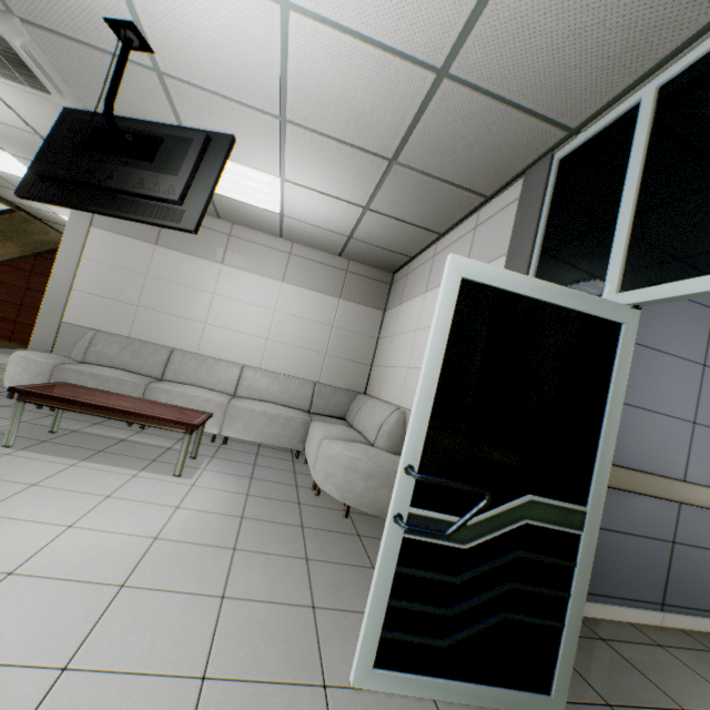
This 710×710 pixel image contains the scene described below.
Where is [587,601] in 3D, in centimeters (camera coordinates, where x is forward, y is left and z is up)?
(266, -174, -185)

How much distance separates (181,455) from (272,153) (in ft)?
10.1

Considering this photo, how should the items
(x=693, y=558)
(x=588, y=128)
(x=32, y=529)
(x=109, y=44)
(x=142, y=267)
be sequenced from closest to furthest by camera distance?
(x=32, y=529) → (x=588, y=128) → (x=109, y=44) → (x=693, y=558) → (x=142, y=267)

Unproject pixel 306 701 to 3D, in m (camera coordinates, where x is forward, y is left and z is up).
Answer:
(1.43, 0.19, -1.39)

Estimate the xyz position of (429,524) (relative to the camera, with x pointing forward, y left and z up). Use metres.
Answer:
(1.61, -0.34, -0.77)

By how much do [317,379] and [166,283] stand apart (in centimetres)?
282

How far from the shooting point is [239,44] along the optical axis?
2381mm

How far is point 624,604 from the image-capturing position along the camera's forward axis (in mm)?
2746

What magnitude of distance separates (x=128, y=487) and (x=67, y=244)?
14.2ft

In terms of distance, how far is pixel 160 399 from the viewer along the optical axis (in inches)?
185

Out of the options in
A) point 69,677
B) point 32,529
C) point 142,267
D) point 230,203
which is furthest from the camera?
point 142,267

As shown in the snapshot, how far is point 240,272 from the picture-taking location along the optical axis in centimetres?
580

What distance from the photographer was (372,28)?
2.05 m

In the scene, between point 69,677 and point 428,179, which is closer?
point 69,677

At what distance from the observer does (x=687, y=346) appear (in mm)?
2922

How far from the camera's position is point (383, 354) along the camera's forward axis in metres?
5.76

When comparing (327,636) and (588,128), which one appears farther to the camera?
(588,128)

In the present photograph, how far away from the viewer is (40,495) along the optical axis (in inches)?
97.3

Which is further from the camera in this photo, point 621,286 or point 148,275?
point 148,275

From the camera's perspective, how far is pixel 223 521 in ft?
8.96

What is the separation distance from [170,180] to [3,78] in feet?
8.02

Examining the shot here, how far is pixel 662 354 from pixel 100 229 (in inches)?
279

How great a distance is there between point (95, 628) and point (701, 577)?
13.9ft
